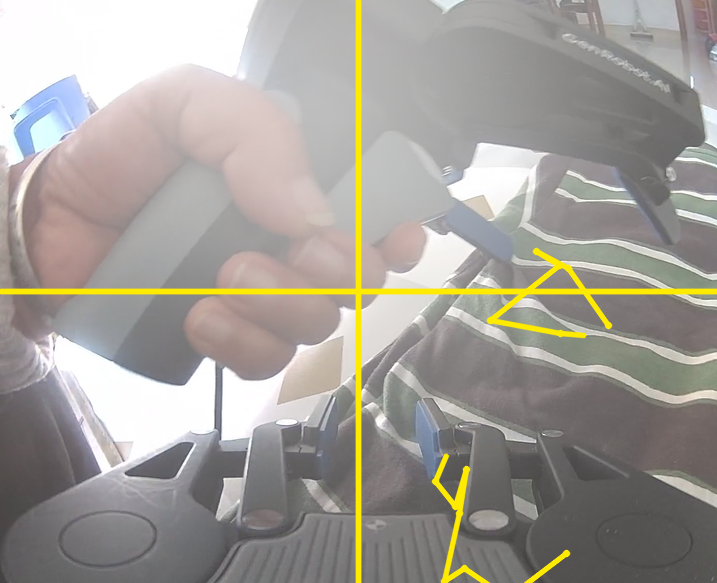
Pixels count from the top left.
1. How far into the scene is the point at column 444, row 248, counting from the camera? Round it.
29 cm
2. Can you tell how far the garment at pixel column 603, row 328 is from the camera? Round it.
17 cm
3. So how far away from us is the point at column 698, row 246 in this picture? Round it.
18 cm
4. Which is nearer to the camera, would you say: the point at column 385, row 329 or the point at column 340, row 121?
the point at column 340, row 121
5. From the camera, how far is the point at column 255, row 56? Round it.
10 cm
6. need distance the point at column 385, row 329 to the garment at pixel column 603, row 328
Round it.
13 cm
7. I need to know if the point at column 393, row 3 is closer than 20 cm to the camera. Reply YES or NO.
YES
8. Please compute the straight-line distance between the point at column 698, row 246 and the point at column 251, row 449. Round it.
28 cm
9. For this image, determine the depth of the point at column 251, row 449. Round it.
8 cm
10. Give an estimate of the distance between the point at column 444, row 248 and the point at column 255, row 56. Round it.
22 cm
